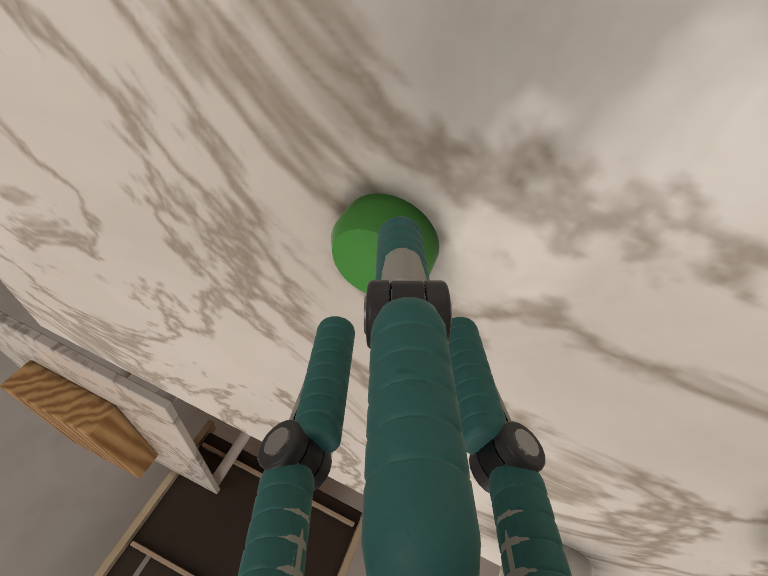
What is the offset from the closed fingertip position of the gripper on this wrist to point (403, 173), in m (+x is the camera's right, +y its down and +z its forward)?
(0.004, -0.061, 0.042)

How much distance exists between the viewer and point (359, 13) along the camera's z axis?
136 millimetres

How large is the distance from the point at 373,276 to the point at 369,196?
0.124 feet

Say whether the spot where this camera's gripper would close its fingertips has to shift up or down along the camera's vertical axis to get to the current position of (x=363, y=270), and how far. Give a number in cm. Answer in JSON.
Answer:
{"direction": "up", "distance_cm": 2.0}

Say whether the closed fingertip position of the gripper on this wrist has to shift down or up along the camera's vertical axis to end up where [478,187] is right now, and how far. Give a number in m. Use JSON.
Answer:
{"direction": "up", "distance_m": 0.052}

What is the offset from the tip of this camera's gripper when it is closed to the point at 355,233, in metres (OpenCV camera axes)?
(-0.018, -0.036, 0.047)

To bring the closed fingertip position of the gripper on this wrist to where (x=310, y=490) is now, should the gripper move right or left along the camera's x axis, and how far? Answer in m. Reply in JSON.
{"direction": "left", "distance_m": 0.023}

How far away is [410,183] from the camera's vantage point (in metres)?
0.175

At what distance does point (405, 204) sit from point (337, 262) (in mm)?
44

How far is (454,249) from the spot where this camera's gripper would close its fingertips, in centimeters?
7.3

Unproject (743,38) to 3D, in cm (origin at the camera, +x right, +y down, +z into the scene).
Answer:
(9.4, -6.5, 10.4)

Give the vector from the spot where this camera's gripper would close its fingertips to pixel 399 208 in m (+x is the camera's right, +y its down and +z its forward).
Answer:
(0.002, -0.047, 0.048)

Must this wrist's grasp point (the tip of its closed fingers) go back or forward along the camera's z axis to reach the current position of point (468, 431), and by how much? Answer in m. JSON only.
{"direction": "back", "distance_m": 0.023}

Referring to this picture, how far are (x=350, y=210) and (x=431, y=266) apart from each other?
46 mm

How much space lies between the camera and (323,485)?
2.786 metres

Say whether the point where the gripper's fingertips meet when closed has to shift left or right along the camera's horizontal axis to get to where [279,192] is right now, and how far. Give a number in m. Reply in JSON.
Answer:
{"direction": "left", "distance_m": 0.060}

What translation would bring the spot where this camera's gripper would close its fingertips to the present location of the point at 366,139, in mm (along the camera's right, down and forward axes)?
(-12, -74, 38)

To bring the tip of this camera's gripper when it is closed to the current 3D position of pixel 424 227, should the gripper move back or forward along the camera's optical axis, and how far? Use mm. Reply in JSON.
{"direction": "forward", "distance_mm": 50}

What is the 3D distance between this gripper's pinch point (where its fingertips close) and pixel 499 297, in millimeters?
89

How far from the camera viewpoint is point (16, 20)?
0.199m
